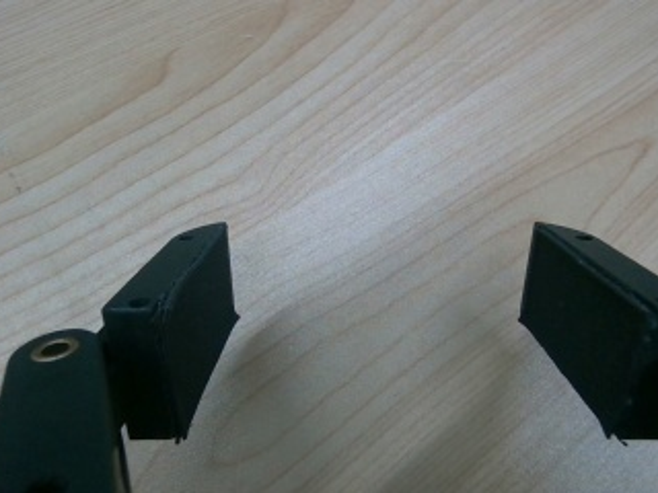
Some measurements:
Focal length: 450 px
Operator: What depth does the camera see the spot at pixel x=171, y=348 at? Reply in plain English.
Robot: The depth is 69 mm.
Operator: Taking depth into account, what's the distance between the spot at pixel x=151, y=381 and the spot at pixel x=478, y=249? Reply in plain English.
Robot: approx 87 mm
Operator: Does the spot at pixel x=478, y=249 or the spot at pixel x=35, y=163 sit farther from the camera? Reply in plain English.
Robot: That's the spot at pixel x=35, y=163.
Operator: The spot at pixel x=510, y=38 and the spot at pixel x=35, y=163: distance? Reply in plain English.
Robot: The distance is about 167 mm.
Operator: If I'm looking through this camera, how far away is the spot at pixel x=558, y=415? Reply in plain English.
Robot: Its depth is about 99 mm.
